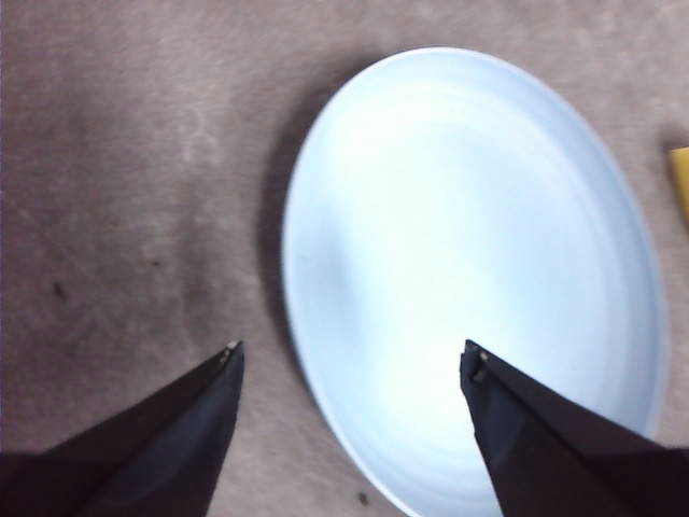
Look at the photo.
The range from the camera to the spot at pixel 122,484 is 76 mm.
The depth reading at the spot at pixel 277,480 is 171 mm.
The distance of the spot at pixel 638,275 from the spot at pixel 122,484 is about 268 mm.
